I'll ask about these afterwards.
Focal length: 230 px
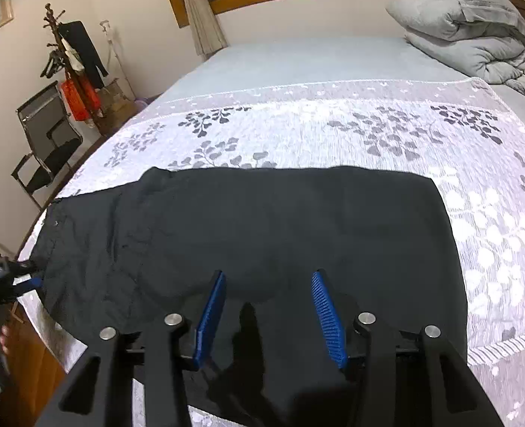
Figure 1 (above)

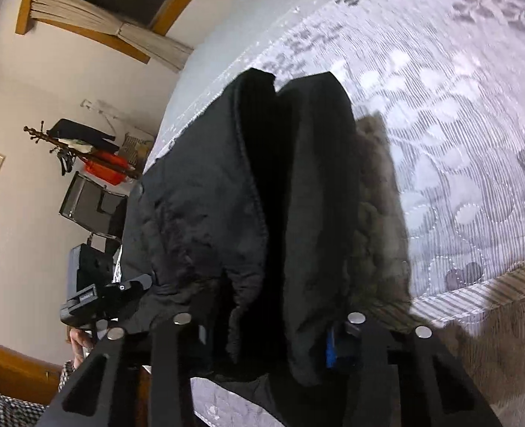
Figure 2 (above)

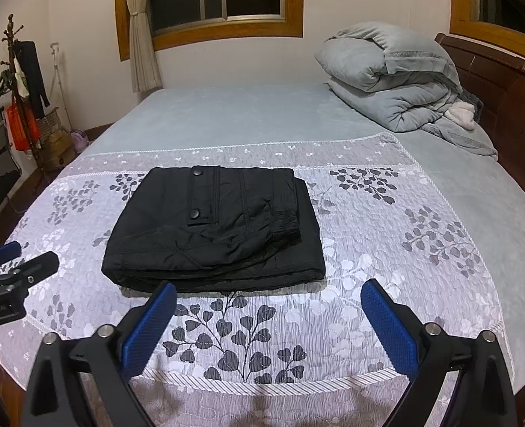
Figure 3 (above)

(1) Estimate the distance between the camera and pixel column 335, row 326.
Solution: 27.2 centimeters.
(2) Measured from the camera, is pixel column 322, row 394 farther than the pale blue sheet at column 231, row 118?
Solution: No.
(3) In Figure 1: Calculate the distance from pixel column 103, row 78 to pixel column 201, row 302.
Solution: 221.8 centimeters.
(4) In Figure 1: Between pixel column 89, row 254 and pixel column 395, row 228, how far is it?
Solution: 36.9 centimeters.
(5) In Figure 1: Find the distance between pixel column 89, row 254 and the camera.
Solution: 26.2 centimeters.
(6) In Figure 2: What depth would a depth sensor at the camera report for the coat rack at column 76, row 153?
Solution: 158.4 centimeters.
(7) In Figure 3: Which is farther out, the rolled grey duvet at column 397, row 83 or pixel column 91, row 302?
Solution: The rolled grey duvet at column 397, row 83.
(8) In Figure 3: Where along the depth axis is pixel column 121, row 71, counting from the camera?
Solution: 161.8 centimeters.
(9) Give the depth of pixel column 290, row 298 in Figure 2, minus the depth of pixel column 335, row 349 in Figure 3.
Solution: -16.2 centimeters.
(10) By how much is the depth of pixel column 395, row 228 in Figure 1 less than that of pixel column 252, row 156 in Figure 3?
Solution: 49.1 centimeters.
